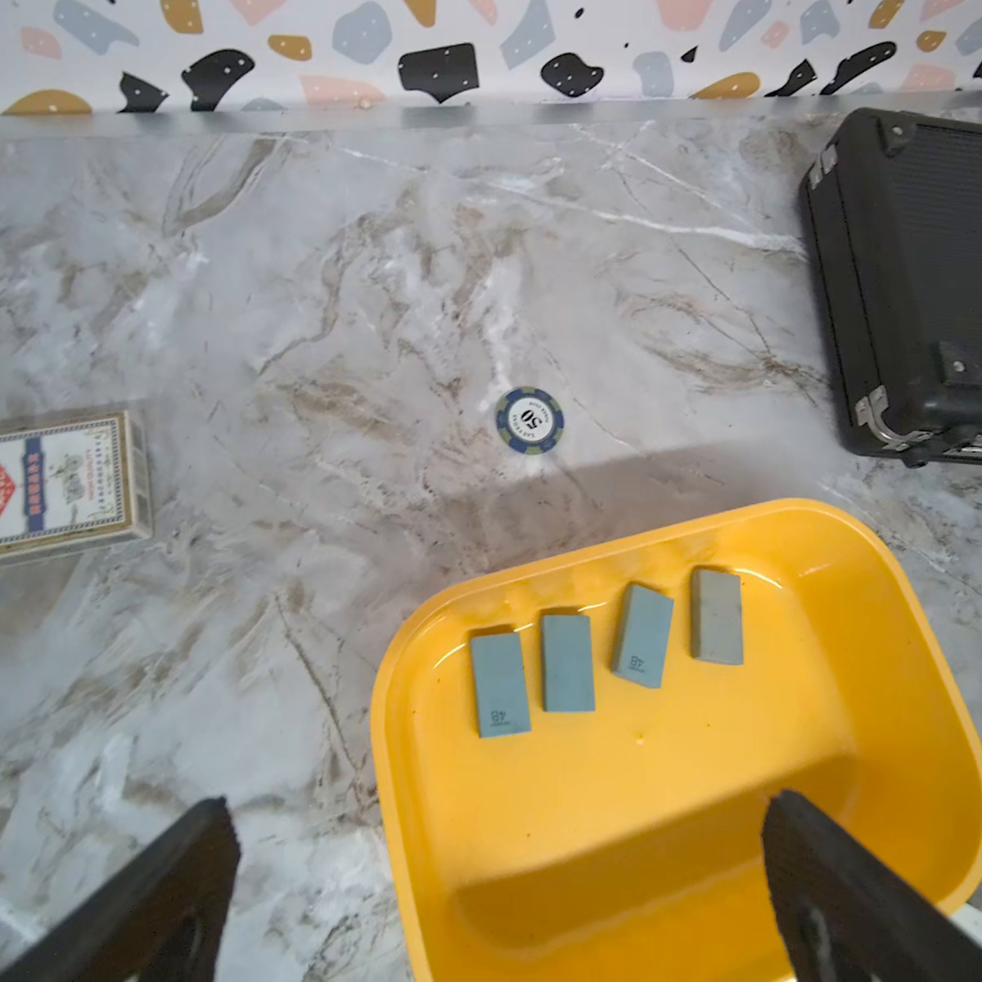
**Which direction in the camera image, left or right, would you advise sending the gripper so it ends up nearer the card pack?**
Left

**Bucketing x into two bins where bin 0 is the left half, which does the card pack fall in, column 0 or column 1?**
Column 0

